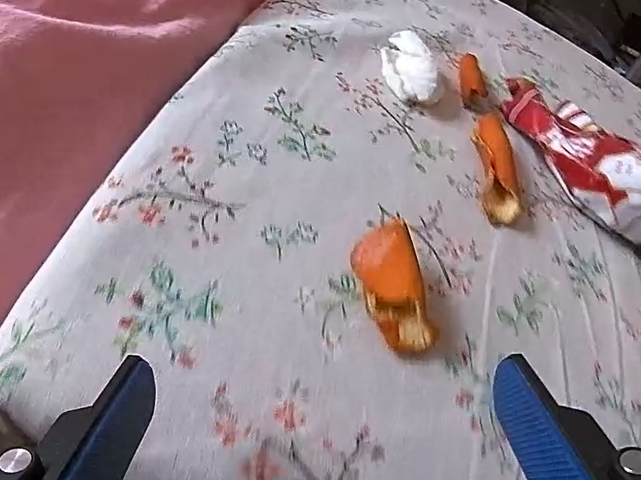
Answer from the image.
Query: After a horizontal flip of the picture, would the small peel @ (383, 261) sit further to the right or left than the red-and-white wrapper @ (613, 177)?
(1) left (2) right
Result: 2
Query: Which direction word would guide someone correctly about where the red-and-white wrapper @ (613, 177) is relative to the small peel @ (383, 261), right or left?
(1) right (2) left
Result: 1
